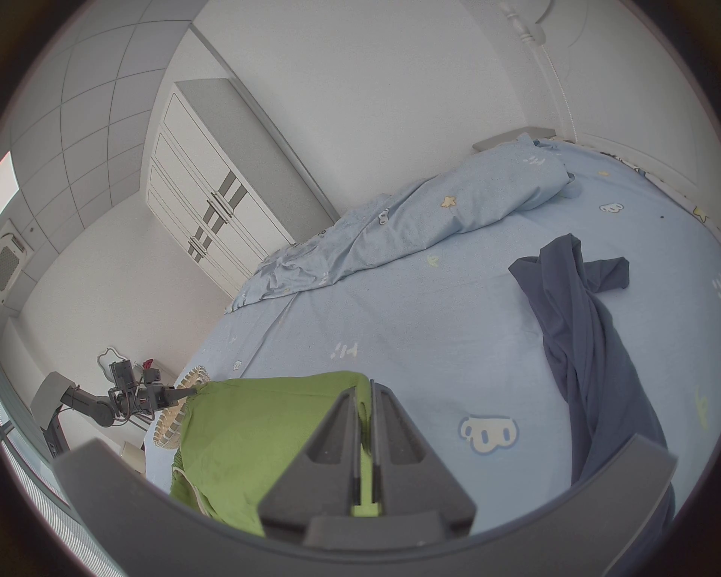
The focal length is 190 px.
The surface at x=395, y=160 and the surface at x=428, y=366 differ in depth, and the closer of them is the surface at x=428, y=366.
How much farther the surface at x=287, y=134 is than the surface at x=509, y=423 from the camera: 1059 millimetres.
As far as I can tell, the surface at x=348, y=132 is 1100 millimetres from the camera.
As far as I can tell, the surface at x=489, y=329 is 201 millimetres from the camera.
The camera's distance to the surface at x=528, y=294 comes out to 165 millimetres.
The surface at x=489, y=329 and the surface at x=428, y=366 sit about 84 millimetres from each other.
